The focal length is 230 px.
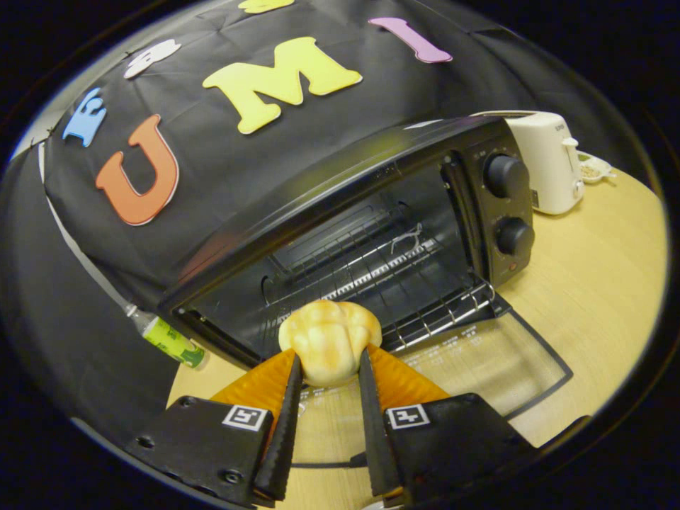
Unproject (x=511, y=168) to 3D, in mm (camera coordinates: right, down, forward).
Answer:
(117, -69, 115)

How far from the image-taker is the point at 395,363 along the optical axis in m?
0.106

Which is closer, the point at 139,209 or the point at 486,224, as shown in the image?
the point at 486,224

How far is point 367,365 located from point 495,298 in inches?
5.98

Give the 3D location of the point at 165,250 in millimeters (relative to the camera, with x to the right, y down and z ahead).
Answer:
(-484, -21, 511)

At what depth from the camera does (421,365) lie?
0.630 ft

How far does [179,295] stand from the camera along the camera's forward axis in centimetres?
14.8

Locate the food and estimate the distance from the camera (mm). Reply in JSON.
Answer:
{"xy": [329, 341], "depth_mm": 120}

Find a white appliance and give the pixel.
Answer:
[548,163]

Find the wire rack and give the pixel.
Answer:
[431, 315]

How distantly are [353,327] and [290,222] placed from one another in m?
0.081

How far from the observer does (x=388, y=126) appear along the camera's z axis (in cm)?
46.3

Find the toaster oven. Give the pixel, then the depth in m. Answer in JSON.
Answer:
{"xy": [367, 234], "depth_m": 0.385}

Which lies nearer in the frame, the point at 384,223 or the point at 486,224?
the point at 486,224

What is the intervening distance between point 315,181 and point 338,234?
24.4 centimetres

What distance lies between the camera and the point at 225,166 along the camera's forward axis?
46.3cm

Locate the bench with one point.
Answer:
[593, 283]

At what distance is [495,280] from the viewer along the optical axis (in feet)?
0.632

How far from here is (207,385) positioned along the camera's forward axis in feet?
1.004

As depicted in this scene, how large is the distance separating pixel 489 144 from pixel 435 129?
0.151 ft

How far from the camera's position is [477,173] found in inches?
5.04

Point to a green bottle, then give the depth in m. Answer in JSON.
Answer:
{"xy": [169, 338], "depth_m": 0.319}

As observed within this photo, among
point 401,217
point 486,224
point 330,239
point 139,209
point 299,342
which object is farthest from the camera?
point 139,209
